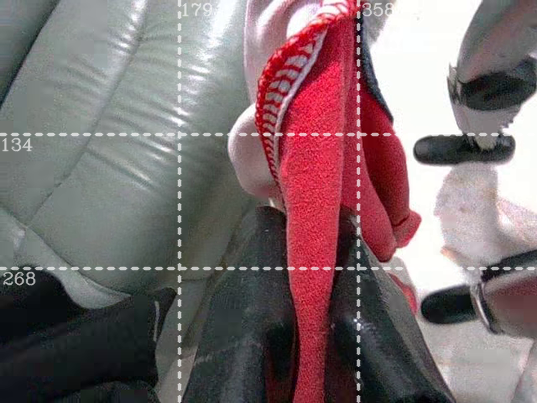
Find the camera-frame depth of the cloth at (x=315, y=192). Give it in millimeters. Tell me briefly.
The camera is 60 mm from the cloth at (x=315, y=192).

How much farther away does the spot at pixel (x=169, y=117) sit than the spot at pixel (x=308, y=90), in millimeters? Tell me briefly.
414 mm more distance.

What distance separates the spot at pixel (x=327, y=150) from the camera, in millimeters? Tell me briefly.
60 mm or so.

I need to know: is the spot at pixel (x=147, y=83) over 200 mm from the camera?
Yep

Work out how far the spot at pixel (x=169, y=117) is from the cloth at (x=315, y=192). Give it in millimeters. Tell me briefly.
I get 455 mm.

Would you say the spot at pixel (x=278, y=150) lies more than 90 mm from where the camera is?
Nope

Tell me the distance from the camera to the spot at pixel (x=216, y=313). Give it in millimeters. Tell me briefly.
It's 59 mm away.

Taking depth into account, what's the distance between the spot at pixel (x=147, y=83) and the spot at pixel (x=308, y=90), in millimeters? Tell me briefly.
Best guess: 505 mm.

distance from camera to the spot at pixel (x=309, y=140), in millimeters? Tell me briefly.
About 61 mm from the camera.

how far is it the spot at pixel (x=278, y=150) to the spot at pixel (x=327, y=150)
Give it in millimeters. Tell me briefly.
approx 10 mm

